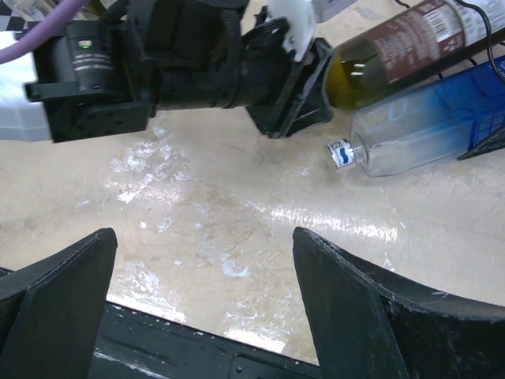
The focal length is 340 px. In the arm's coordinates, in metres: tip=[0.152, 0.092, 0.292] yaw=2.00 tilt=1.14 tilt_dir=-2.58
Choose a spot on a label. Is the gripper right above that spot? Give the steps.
Label: at (436, 28)
Spot straight below the gripper: (266, 285)
Error right in the picture ~ 0.185 m
Error up in the picture ~ 0.226 m
Picture right, in the arm's axes = (cos(yaw), sin(yaw)) = (cos(2.00), sin(2.00)) = (-0.416, 0.909)
Picture up, in the arm's axes = (-sin(yaw), cos(yaw)) = (-0.909, -0.416)
Move = error right * picture right + error up * picture up = 0.185 * (-0.416, 0.909) + 0.226 * (-0.909, -0.416) = (-0.282, 0.074) m
New position = tip + move = (0.152, 0.092) + (-0.282, 0.074) = (-0.130, 0.166) m
Length of the move = sqrt((-0.282)**2 + 0.074**2) = 0.292 m
Lined up (within 0.02 m)? 0.292 >= 0.02, so no
